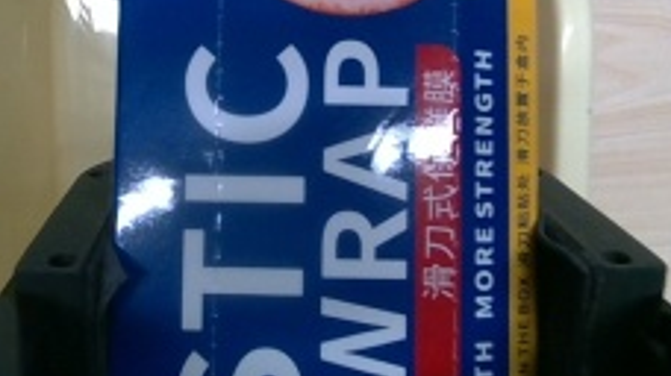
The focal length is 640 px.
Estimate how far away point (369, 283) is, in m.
0.077
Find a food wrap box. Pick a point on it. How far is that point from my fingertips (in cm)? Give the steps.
Where the fingertips would meet: pixel (299, 204), depth ≈ 11.4 cm
Food wrap box: pixel (325, 339), depth ≈ 7.6 cm
Ahead = object depth - fingertip depth = 7.6 - 11.4 = -3.8 cm
Right of the fingertips ≈ 0.0 cm
Down from the fingertips ≈ 1.4 cm
Distance = √(ahead² + right² + down²) = √((-3.8)² + 0.0² + 1.4²) = 4.0 cm
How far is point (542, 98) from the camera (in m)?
0.157
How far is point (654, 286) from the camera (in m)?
0.071
